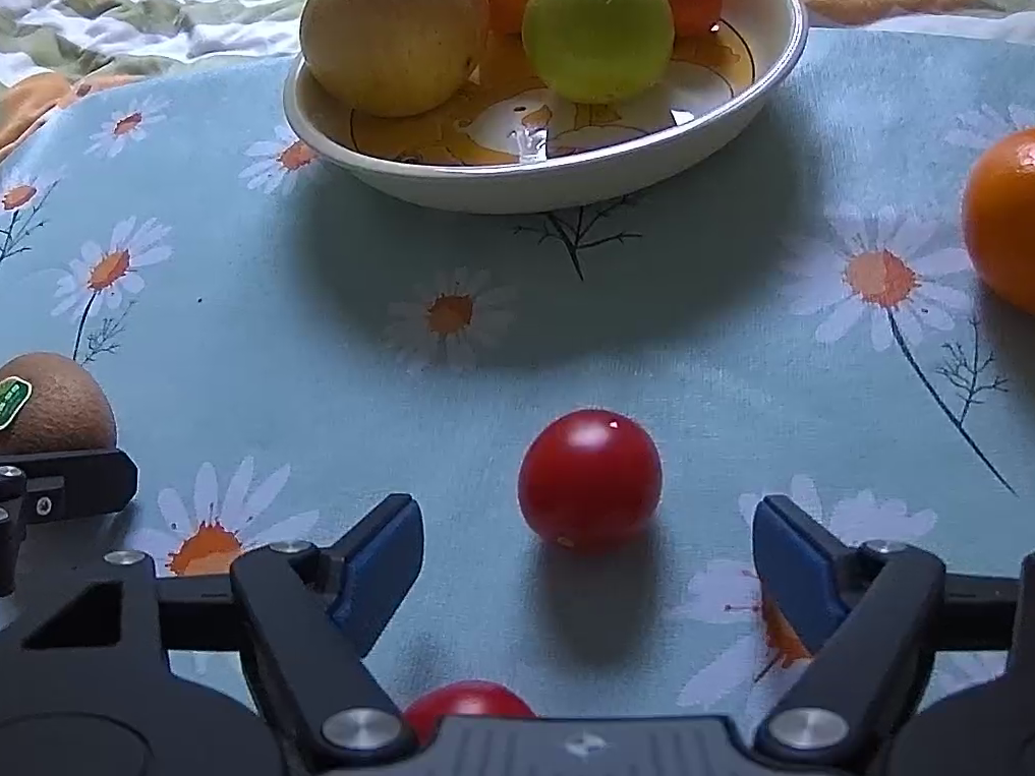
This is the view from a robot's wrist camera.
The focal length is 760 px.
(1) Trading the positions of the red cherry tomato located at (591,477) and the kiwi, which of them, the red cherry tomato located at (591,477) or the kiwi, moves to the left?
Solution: the red cherry tomato
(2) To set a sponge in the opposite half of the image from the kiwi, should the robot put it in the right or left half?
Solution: right
